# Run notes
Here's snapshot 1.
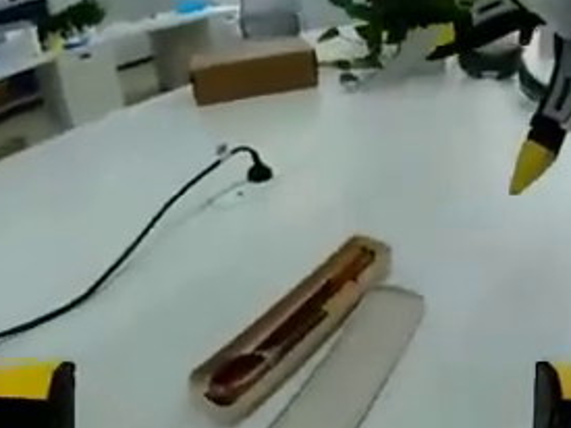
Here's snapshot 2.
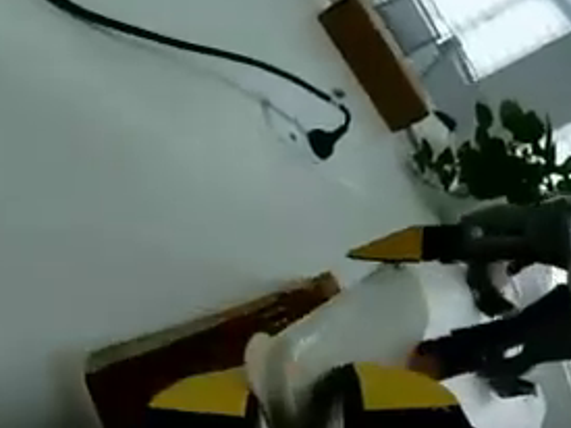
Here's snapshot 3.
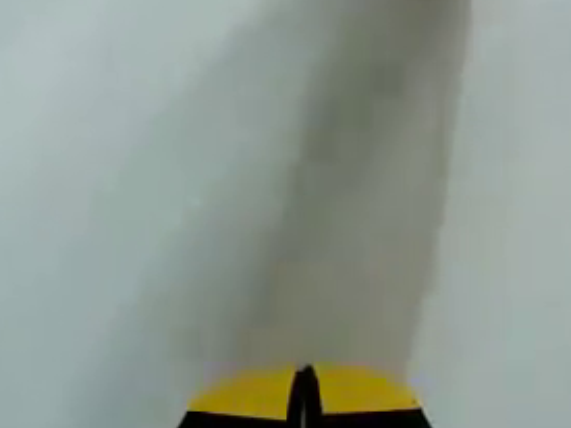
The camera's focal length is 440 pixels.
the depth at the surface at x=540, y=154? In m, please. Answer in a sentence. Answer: The distance between the lens and the surface at x=540, y=154 is 0.174 m.
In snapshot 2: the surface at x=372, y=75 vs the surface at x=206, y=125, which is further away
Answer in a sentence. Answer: Measured from the camera, the farther of the surface at x=372, y=75 and the surface at x=206, y=125 is the surface at x=372, y=75.
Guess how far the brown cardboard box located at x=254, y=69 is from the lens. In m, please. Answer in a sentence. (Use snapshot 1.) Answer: The camera sees the brown cardboard box located at x=254, y=69 at a depth of 0.968 m.
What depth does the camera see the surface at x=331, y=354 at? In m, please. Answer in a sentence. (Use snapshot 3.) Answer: The surface at x=331, y=354 sits 0.157 m from the camera.
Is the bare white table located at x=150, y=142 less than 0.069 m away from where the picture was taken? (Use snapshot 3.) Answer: no
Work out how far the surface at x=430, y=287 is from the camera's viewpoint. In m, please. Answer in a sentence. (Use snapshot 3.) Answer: The range from the camera to the surface at x=430, y=287 is 0.162 m.
